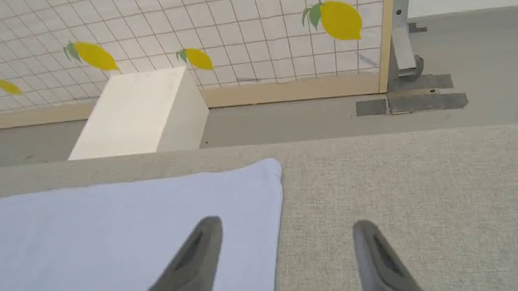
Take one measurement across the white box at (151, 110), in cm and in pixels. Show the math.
Actual size ≈ 28.9 cm
Endpoints: (89, 116), (207, 106)
Size in the image = √((207 - 89)² + (116 - 106)²) = 118 px
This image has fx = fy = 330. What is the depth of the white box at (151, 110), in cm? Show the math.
Distance from the camera = focal length × actual size / size in the image = 330 × 28.9 / 118 = 80.8 cm
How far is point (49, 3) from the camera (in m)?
0.706
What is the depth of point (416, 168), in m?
0.295
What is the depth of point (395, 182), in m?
0.289
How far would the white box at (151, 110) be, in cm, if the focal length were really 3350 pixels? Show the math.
Distance from the camera = focal length × actual size / size in the image = 3350 × 28.9 / 118 = 820.5 cm
